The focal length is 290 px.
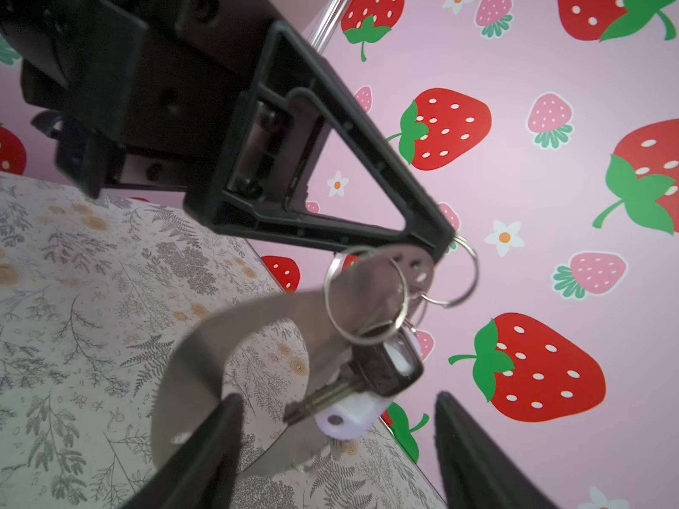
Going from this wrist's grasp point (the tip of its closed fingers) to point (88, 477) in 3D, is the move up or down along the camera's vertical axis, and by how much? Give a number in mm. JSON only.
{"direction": "down", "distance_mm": 144}

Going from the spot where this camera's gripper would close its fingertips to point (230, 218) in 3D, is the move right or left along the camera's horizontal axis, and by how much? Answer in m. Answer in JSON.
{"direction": "left", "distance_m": 0.037}

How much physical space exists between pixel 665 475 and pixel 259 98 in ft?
2.20

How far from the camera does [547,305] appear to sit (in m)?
0.49

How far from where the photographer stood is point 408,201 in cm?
9.3

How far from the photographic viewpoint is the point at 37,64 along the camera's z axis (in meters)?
0.11

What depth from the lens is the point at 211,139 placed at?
3.68 inches

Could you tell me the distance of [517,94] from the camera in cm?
53.7

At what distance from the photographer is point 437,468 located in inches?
21.80

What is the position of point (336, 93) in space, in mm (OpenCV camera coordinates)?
(-1, -45, 85)

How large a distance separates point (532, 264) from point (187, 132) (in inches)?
22.69

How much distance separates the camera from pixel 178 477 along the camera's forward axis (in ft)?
0.21

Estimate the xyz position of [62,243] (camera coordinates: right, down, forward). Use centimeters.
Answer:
(-42.8, -1.6, 43.8)

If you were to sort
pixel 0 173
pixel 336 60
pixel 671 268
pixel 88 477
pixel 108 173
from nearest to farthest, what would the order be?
pixel 108 173, pixel 88 477, pixel 671 268, pixel 0 173, pixel 336 60

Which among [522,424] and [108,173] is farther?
[522,424]

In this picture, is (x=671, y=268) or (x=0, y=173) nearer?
(x=671, y=268)

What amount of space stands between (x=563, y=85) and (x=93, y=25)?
0.67 metres

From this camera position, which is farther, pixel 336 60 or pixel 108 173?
pixel 336 60

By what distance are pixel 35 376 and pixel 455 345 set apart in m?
0.60

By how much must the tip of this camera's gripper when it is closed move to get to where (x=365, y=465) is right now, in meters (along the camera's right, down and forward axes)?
(0.044, 0.273, 0.375)

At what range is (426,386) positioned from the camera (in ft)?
1.90

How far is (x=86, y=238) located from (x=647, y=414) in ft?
2.98

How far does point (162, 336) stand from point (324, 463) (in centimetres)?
29.7

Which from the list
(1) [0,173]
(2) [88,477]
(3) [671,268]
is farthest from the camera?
(1) [0,173]

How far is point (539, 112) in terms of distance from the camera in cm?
51.8

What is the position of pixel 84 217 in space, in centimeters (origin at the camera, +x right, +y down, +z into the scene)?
(-45.8, -6.2, 50.9)

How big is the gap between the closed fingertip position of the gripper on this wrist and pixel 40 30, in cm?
16.5
